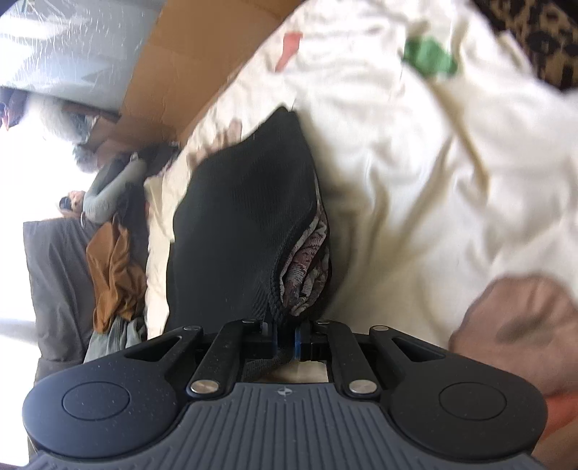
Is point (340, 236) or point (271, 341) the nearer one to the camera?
point (271, 341)

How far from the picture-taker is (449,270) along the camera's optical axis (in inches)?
5.06

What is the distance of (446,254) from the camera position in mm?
132

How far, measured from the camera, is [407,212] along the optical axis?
0.156 meters

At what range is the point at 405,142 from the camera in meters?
0.160

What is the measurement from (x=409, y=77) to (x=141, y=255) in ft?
2.272

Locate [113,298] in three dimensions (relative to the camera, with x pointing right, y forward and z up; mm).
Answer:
(-438, 575, -137)

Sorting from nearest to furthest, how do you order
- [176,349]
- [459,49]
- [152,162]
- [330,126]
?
1. [176,349]
2. [459,49]
3. [330,126]
4. [152,162]

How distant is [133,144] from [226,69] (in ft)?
1.540

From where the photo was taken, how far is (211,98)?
0.604 m

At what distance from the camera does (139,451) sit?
0.105ft

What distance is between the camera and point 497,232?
0.354ft

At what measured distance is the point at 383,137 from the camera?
17.8 cm

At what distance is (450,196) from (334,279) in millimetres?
99

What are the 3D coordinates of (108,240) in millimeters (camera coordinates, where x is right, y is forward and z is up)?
(-522, 669, 11)

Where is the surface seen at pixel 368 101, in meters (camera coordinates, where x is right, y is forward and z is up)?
(0.068, 0.192, 0.118)

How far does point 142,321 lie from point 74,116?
683 millimetres

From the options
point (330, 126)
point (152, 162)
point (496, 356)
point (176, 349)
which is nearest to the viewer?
point (176, 349)

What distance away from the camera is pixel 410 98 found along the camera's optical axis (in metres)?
0.156

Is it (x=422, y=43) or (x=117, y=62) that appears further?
(x=117, y=62)

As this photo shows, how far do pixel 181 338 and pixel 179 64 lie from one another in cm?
63.4

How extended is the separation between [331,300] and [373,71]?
0.640ft
